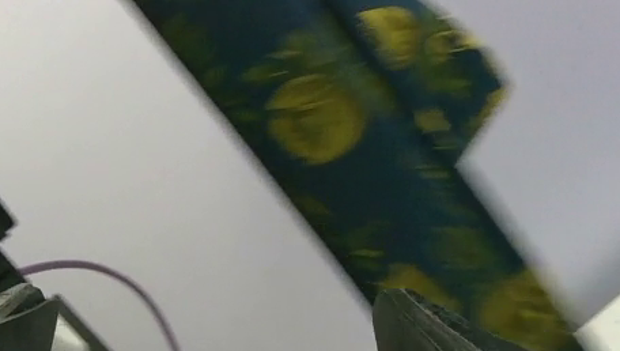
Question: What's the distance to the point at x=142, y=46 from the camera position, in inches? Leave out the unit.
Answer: 28.9

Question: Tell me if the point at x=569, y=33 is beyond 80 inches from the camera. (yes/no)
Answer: No

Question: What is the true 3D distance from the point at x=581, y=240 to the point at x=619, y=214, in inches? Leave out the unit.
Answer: 2.5

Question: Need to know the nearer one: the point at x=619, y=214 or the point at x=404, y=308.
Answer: point at x=404, y=308

